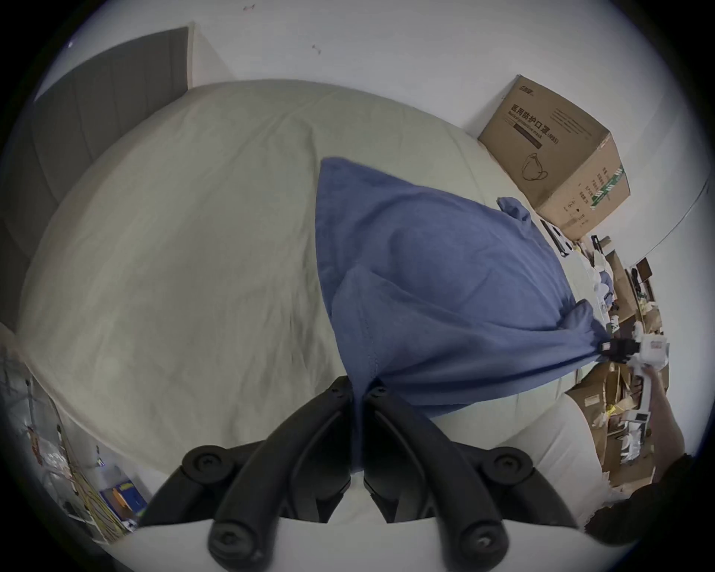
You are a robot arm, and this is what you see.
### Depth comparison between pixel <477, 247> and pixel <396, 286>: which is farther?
pixel <477, 247>

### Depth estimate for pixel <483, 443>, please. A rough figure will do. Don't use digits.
sixteen centimetres

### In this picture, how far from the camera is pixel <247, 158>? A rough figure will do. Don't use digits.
twenty-seven centimetres

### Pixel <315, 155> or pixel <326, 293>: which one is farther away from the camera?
pixel <315, 155>

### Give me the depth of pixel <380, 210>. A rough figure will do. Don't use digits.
twenty-seven centimetres

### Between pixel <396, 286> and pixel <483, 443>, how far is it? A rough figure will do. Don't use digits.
twenty-one centimetres

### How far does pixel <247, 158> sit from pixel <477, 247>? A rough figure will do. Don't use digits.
thirty-nine centimetres

